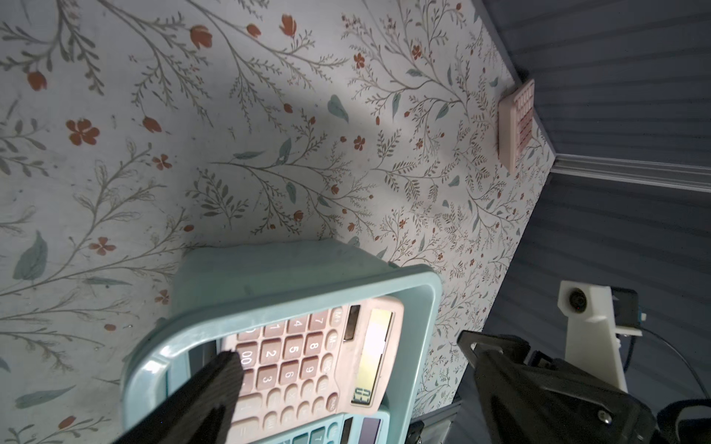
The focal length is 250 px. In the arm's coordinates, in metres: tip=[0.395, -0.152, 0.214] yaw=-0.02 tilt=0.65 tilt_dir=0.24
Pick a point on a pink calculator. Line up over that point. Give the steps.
Pink calculator: pixel (317, 359)
Going straight down, the gripper lands at: (295, 293)
Error right in the picture ~ 0.028 m
Error up in the picture ~ -0.088 m
Picture right, in the arm's axes = (cos(yaw), sin(yaw)) = (cos(-0.02), sin(-0.02)) = (1.000, -0.020)
Picture up, in the arm's axes = (-sin(yaw), cos(yaw)) = (0.020, 1.000)
Move = error right * picture right + error up * picture up = 0.028 * (1.000, -0.020) + (-0.088) * (0.020, 1.000) = (0.026, -0.089) m
Target = tip + move = (0.395, -0.152) + (0.026, -0.089) = (0.421, -0.241) m
Length of the move = sqrt(0.026**2 + (-0.089)**2) = 0.093 m
Lined up before moving (within 0.02 m)? 0.093 >= 0.02, so no
